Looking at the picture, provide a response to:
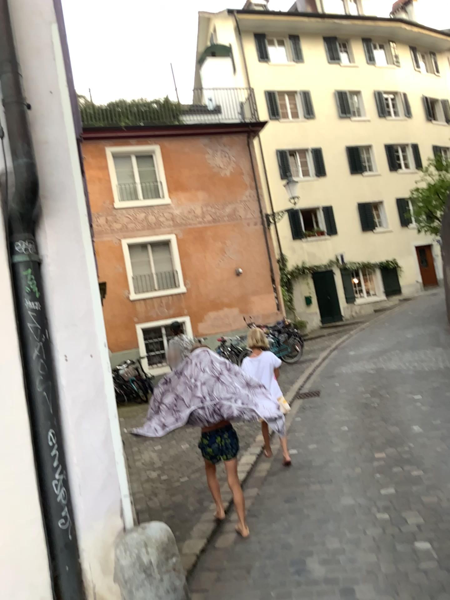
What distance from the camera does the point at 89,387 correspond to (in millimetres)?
2322

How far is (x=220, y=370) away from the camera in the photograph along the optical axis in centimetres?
336

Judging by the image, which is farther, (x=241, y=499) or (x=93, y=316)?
(x=241, y=499)

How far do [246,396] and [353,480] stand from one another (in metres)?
1.32

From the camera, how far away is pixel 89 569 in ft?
7.19

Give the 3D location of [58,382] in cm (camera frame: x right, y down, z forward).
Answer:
(-76, 38, 226)

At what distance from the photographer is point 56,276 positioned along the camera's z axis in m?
2.32

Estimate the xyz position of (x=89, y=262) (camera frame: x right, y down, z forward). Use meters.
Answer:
(-0.66, -0.17, 2.40)

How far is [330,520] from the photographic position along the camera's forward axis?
3.27 meters

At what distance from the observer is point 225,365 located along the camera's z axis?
342cm

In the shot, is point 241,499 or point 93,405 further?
point 241,499

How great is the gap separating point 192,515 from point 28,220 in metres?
2.49

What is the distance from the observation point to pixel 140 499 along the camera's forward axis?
4172 mm

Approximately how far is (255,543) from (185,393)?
1032 mm

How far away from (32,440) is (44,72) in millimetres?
1727

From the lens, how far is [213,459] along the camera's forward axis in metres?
3.30

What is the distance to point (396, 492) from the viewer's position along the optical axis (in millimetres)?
3537

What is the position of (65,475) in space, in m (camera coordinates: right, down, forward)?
(-0.71, 0.79, 2.22)

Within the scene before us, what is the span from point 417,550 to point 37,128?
296cm

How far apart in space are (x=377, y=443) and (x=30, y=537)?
341 cm
